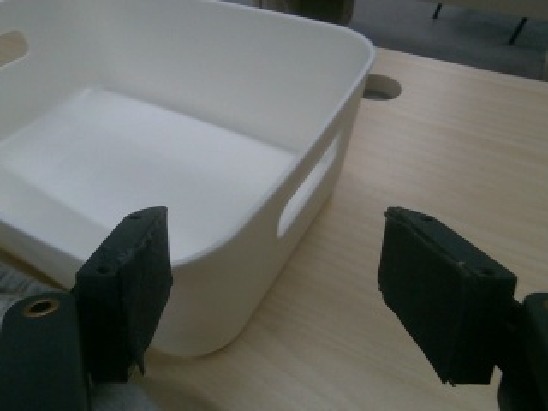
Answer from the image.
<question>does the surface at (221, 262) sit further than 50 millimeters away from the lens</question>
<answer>yes</answer>
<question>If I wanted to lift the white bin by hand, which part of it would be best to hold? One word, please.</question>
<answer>Handles</answer>
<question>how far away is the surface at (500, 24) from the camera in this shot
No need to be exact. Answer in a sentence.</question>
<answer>The range from the camera to the surface at (500, 24) is 2203 millimeters.</answer>
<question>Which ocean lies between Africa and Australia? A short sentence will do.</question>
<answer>The Indian Ocean lies between Africa and Australia.</answer>
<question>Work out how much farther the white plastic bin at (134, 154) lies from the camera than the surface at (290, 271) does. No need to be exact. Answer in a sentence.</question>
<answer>Along the optical axis, the white plastic bin at (134, 154) is offset behind the surface at (290, 271) by 65 millimeters.</answer>
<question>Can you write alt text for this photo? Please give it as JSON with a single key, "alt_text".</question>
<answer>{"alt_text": "Gripper's view of an empty white bin with cut-out handles on a pale wooden surface"}</answer>
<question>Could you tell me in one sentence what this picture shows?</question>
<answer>An empty white plastic bin sits on a light wood-grain tabletop, seen between the two dark jaws of a gripper.</answer>
